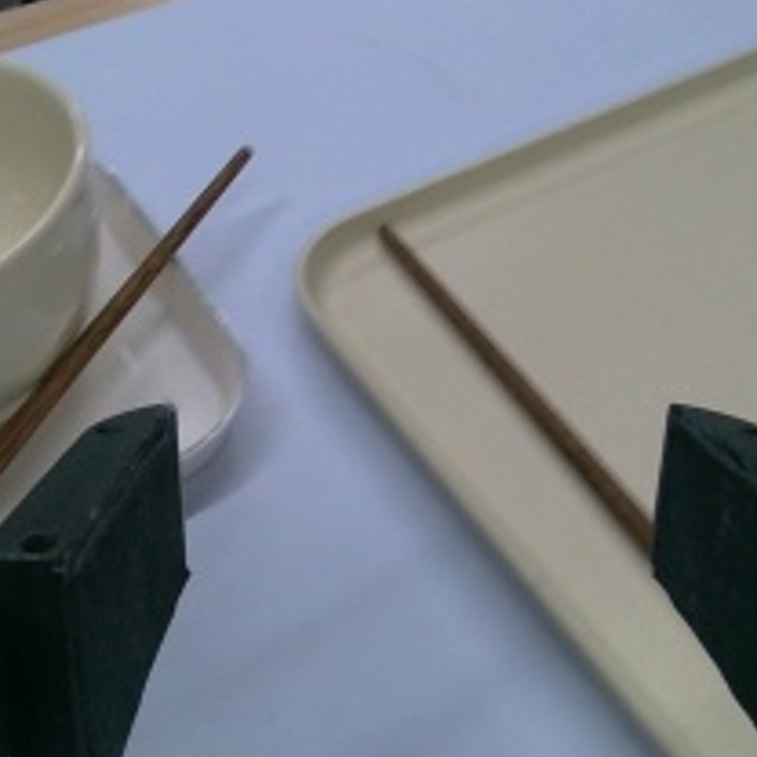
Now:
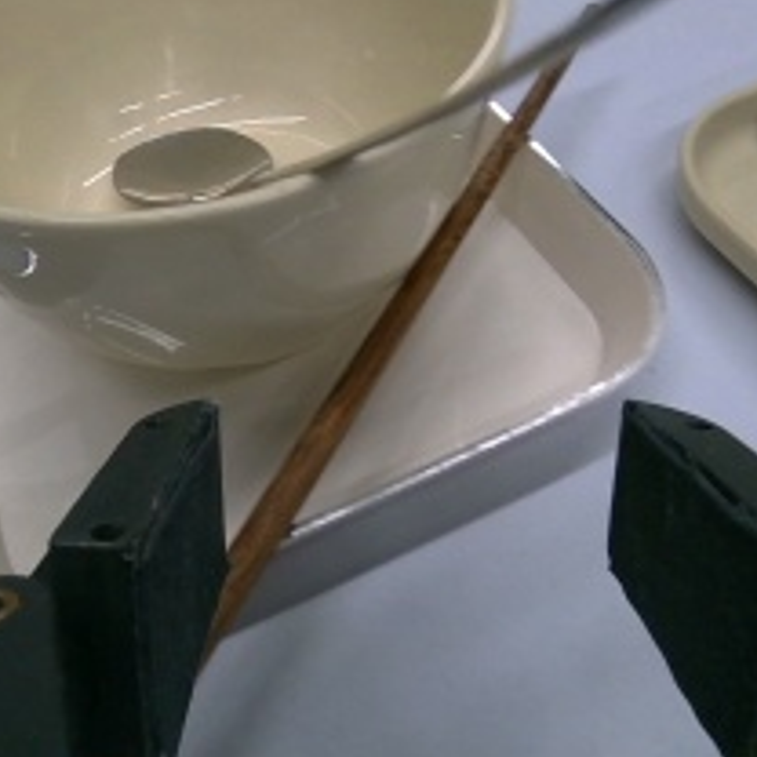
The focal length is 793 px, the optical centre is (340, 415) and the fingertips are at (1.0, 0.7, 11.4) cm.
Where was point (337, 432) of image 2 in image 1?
out of view
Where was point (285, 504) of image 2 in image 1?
out of view
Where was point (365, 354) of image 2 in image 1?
[0, 440]
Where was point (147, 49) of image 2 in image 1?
out of view
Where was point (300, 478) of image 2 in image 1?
out of view
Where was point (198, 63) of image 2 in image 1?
out of view
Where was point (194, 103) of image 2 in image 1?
out of view
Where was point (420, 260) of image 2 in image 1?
[56, 363]
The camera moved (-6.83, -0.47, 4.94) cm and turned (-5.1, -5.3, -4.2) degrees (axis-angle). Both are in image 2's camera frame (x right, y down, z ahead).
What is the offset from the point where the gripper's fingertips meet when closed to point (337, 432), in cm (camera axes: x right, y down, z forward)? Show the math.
In image 1: out of view, so can't triangulate
Depth by eye ≈ 13.7 cm
Right of the camera = (x - centre x) · depth / focal length = (337 - 340) · 13.7 / 793 = -0.1 cm
Down from the camera = (y - centre y) · depth / focal length = (432 - 415) · 13.7 / 793 = 0.3 cm
From the fingertips = (right, down, depth) - fingertips = (-0.1, 0.3, 13.7) - (1.0, 0.7, 11.4) = (-1.1, -0.4, 2.3) cm
Between the fingers? no
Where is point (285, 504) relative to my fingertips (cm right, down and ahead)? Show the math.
In image 1: out of view, so can't triangulate
Depth by eye ≈ 13.0 cm
Right of the camera = (x - centre x) · depth / focal length = (285 - 340) · 13.0 / 793 = -0.9 cm
Down from the camera = (y - centre y) · depth / focal length = (504 - 415) · 13.0 / 793 = 1.5 cm
From the fingertips = (right, down, depth) - fingertips = (-0.9, 1.5, 13.0) - (1.0, 0.7, 11.4) = (-1.9, 0.8, 1.6) cm
Between the fingers? maybe
